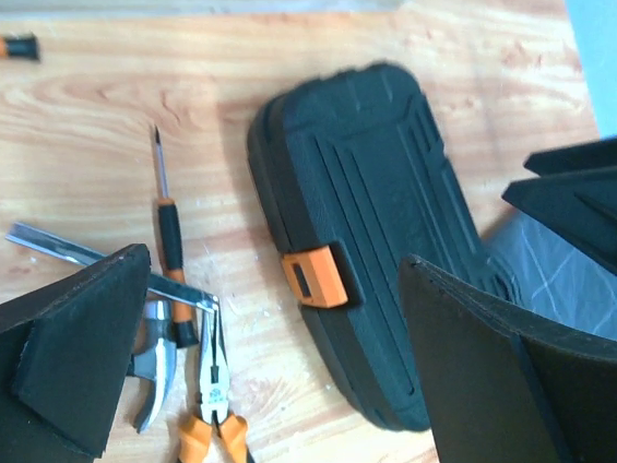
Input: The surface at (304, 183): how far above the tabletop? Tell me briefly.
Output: The surface at (304, 183) is 62 mm above the tabletop.
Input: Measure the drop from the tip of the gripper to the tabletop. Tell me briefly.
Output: To bring its tips level with the tabletop, the hand must descend 144 mm.
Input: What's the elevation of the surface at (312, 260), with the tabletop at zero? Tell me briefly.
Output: The surface at (312, 260) is 53 mm above the tabletop.
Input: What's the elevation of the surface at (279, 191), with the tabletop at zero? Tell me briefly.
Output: Relative to the tabletop, the height of the surface at (279, 191) is 40 mm.
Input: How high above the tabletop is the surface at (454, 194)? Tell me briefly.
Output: Measured up from the tabletop, the surface at (454, 194) is at 66 mm.
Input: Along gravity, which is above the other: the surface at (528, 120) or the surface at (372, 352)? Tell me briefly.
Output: The one that's higher is the surface at (372, 352).
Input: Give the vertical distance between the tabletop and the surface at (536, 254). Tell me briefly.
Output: The surface at (536, 254) is 21 mm above the tabletop.
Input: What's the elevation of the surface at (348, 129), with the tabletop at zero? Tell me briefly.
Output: The surface at (348, 129) is 65 mm above the tabletop.
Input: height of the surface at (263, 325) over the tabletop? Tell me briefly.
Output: Relative to the tabletop, the height of the surface at (263, 325) is 0 mm.
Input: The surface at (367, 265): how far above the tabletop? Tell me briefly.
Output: Relative to the tabletop, the height of the surface at (367, 265) is 66 mm.
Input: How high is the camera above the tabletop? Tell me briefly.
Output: The camera is 277 mm above the tabletop.
